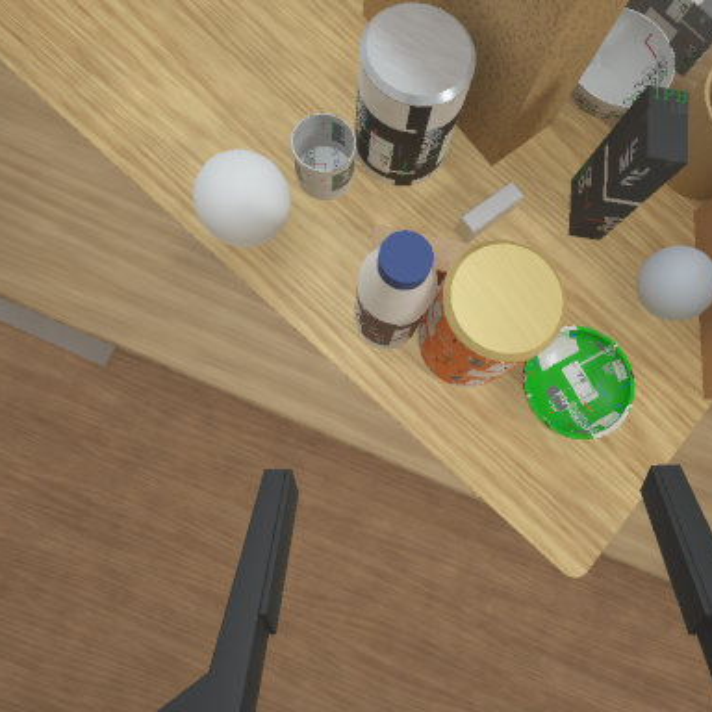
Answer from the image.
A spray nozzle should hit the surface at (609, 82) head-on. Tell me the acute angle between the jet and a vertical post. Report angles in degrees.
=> 1
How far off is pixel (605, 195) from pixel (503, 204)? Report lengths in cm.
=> 7
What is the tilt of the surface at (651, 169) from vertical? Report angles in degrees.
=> 0
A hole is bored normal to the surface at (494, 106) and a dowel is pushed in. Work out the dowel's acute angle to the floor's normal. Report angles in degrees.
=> 90
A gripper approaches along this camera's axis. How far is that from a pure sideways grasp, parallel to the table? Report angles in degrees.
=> 78
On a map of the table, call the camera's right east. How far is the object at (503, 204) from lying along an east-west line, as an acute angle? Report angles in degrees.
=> 37
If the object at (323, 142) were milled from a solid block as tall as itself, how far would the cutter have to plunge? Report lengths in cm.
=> 4
